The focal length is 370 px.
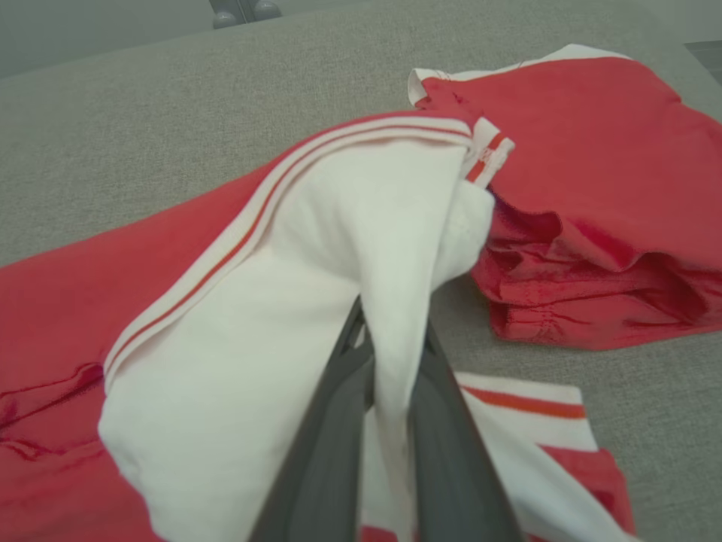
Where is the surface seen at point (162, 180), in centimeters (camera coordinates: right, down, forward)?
(-12.1, -5.6, 22.8)

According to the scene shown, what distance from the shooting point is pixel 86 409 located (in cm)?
17.3

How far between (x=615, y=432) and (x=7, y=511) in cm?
27.0

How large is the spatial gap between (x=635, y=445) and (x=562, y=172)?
0.390 feet

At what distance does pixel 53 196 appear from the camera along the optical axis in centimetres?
23.2

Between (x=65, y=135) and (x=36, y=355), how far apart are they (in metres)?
0.166

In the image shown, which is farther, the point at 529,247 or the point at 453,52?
the point at 453,52

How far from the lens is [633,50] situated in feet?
0.845

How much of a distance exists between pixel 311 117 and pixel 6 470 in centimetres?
24.4

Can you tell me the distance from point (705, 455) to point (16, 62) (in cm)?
91.1

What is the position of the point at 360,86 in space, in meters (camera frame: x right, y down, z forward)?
(0.000, -0.126, 0.252)

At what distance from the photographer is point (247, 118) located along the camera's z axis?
246mm

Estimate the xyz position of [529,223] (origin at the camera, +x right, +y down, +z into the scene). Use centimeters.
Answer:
(6.3, -1.8, 13.6)

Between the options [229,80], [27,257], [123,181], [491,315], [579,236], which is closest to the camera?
[579,236]

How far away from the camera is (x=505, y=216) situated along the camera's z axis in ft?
0.467

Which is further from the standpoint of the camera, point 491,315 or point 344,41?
point 344,41

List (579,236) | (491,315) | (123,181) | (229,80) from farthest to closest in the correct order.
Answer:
1. (229,80)
2. (123,181)
3. (491,315)
4. (579,236)

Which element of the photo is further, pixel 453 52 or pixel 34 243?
pixel 453 52

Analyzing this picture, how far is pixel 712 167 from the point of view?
0.557 feet

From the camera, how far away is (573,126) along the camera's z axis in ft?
0.570

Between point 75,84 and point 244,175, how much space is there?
214mm

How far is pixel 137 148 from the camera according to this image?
9.56 inches

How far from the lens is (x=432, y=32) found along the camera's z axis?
279 mm
